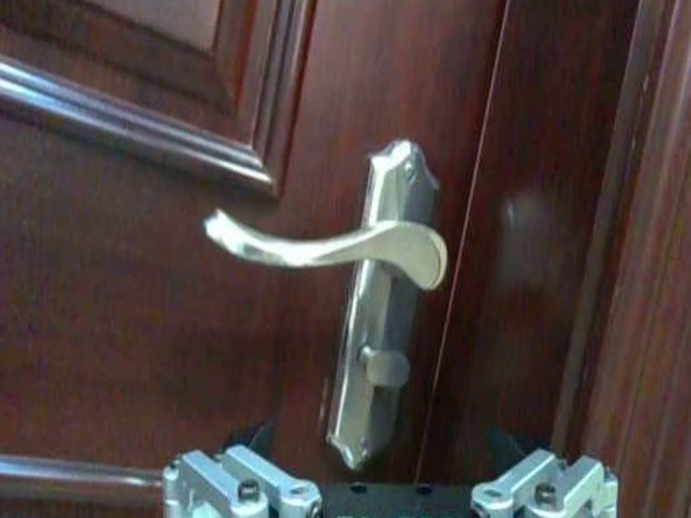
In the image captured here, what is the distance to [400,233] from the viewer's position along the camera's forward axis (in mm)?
223

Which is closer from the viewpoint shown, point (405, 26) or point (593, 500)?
point (593, 500)

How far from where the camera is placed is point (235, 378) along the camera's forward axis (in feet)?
0.85

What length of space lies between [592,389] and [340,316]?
13.9 cm

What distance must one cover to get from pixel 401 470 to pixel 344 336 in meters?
0.08

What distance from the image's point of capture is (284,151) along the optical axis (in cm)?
25.8

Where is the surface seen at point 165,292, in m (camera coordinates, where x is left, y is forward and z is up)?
(0.099, 0.246, -0.014)

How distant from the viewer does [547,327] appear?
0.21 m

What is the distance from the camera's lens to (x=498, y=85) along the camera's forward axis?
0.28 meters

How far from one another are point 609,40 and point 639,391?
0.12m

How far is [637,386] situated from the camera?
0.19m

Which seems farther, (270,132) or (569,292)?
(270,132)

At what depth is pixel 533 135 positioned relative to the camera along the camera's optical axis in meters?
0.24

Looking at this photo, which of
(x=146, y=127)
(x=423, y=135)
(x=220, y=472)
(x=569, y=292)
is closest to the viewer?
(x=220, y=472)

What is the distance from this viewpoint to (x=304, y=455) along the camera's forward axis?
0.27 meters

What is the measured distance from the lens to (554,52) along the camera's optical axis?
23.9 centimetres

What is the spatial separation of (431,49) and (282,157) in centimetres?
10.6

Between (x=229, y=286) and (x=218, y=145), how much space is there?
6.0cm

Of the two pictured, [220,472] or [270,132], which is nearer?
[220,472]

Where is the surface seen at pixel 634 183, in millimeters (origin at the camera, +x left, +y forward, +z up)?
(-125, 188, 24)

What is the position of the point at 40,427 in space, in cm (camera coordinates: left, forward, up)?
(16.1, 23.3, -6.7)

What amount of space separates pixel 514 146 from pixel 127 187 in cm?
21.6

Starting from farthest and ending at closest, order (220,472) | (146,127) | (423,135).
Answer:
(423,135), (146,127), (220,472)
